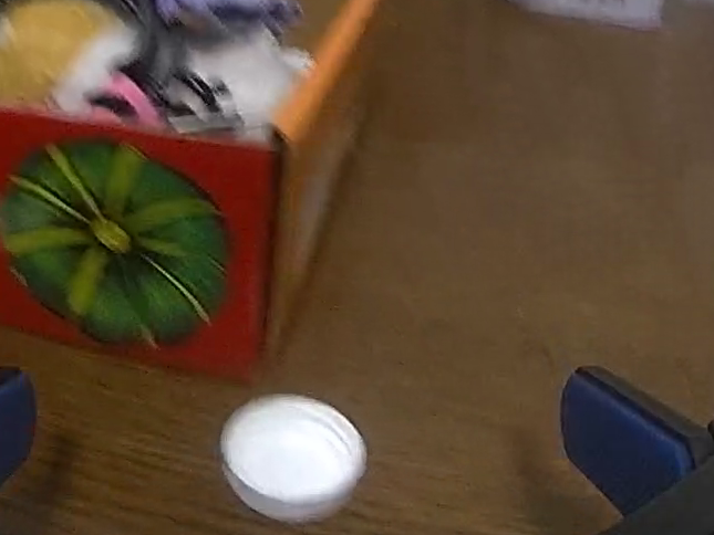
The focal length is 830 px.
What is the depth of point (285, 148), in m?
0.170
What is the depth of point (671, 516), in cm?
6.9
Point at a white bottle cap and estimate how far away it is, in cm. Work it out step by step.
Position in the image: (293, 458)
Endpoints: (223, 459), (365, 459)
Span in pixels = 365 - 223 = 142 px
Physical span: about 3.1 cm
Depth = focal length * physical span / span in pixels = 830 * 3.1 / 142 = 18.1 cm
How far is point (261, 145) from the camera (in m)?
0.167
